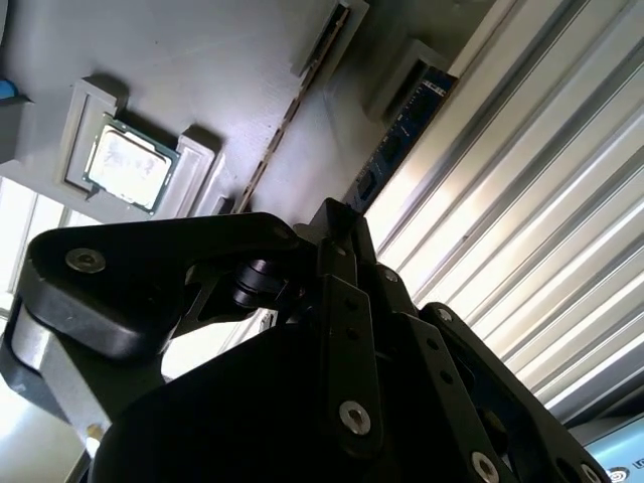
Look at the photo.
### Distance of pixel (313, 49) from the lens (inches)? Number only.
6.4

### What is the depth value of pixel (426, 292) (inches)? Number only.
9.4

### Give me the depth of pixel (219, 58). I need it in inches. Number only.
6.8

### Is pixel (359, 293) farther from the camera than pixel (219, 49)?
no

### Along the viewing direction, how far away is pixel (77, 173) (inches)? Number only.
7.5

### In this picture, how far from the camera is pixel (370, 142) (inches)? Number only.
7.4

